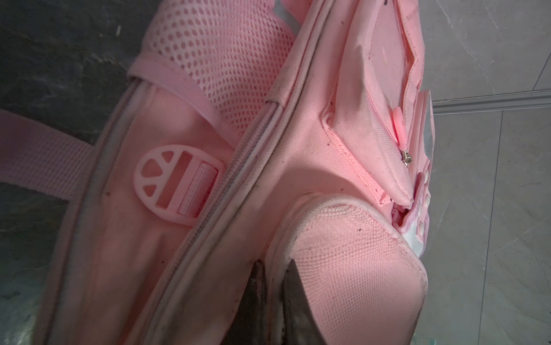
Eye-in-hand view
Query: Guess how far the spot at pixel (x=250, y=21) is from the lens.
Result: Close to 0.088 meters.
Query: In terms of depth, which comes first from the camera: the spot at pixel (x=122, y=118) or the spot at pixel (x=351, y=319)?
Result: The spot at pixel (x=122, y=118) is nearer the lens.
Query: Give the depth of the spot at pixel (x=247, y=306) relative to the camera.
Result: Somewhere near 0.062 meters.
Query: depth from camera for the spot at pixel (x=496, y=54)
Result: The spot at pixel (x=496, y=54) sits about 0.429 meters away.
